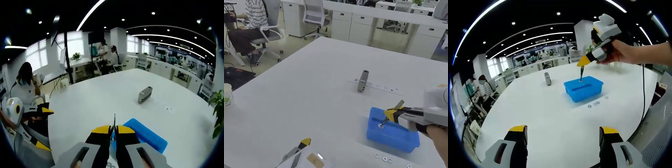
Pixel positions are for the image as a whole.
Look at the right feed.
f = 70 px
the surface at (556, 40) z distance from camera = 467.4 cm.
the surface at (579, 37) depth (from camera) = 284.1 cm.
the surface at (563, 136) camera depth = 18.5 cm.
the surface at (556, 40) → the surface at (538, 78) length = 546.7 cm.
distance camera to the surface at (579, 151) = 13.8 cm.
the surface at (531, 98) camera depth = 39.4 cm.
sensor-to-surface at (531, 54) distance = 466.2 cm.
